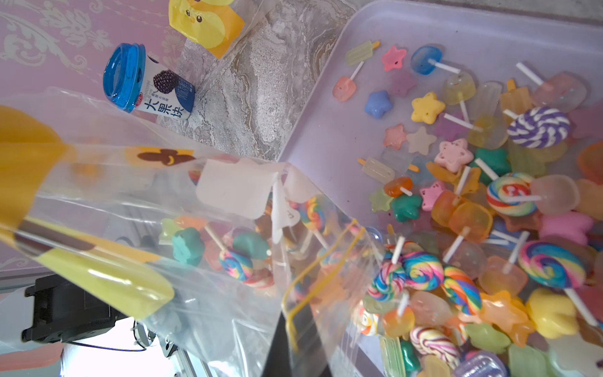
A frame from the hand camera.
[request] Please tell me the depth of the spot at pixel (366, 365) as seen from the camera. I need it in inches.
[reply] 8.1 inches.
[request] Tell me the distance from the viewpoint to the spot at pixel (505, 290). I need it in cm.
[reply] 14.6 centimeters.
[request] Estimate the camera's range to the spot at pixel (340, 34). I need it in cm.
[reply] 25.9 centimeters.
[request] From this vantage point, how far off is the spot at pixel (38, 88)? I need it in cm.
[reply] 40.0 centimeters.
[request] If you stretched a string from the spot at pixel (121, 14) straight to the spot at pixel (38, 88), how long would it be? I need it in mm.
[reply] 193 millimeters.
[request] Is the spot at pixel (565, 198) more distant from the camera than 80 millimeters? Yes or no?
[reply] Yes.
